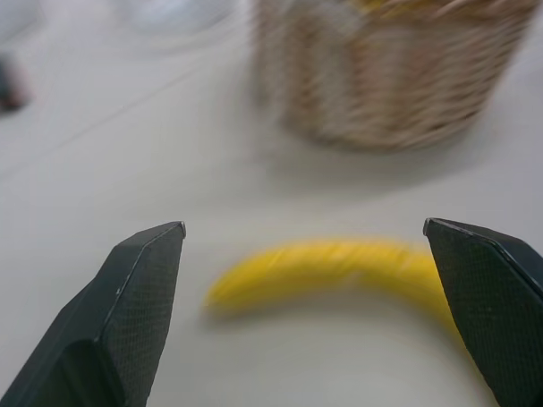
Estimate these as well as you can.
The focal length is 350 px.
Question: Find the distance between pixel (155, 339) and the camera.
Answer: 0.074 m

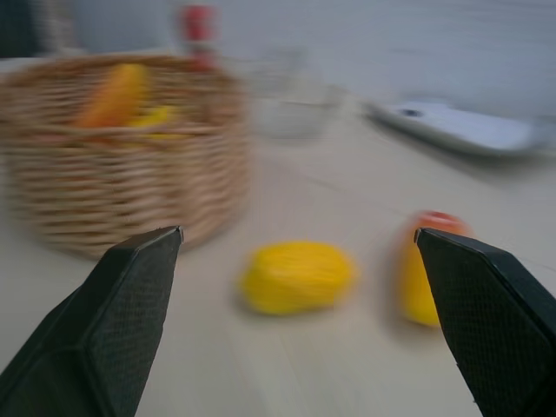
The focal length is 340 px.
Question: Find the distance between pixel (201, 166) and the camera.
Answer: 0.250 m

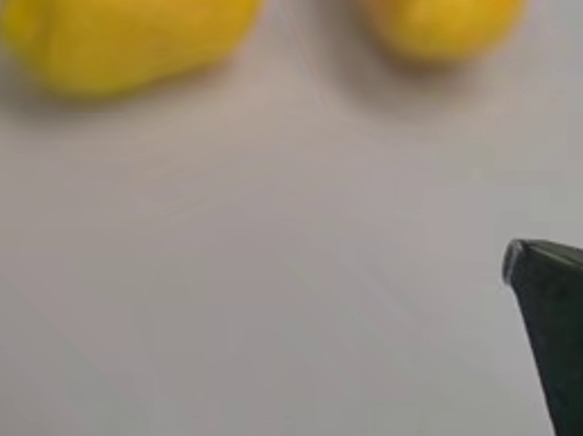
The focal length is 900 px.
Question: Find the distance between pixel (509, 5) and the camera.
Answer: 0.273 m

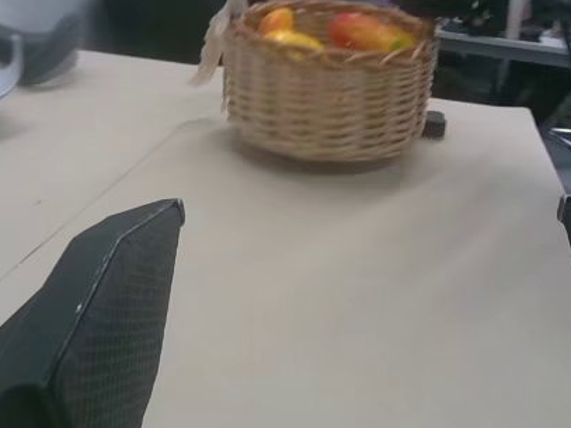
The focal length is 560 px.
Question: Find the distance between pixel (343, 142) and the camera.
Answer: 0.462 m

